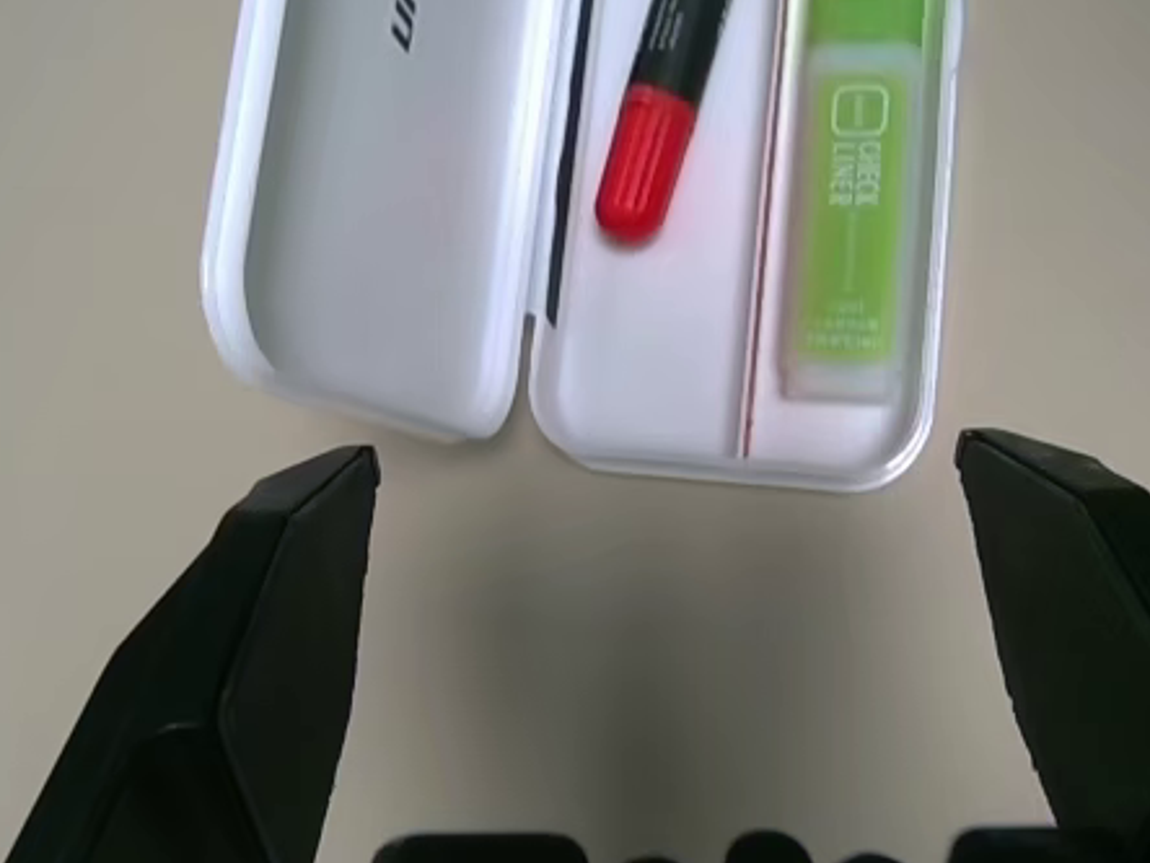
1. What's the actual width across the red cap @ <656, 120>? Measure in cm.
I'd estimate 1.6 centimetres.
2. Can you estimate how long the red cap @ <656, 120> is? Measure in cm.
It measures roughly 3.5 centimetres.
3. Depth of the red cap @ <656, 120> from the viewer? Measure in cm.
The red cap @ <656, 120> sits about 22.8 centimetres away.
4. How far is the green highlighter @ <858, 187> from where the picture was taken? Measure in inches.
The depth is 8.6 inches.
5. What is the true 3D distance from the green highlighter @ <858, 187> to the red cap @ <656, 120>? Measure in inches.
That's roughly 1.9 inches.
